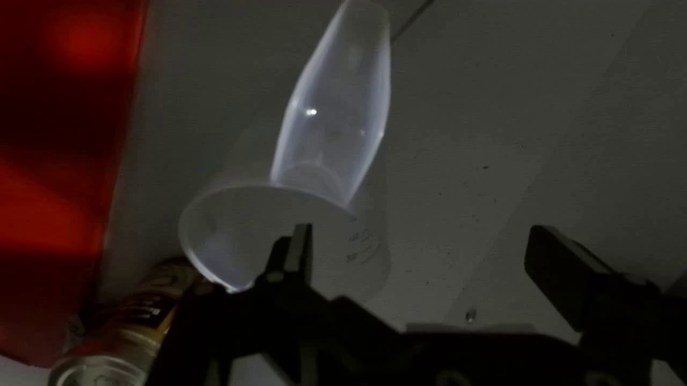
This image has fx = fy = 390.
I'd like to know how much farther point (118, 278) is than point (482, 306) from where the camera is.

4.3 centimeters.

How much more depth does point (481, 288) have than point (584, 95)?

5.0 centimeters.

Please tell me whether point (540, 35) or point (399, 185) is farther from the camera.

Point (399, 185).

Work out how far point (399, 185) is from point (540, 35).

10.7 centimeters.

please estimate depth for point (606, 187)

22.2 centimeters.

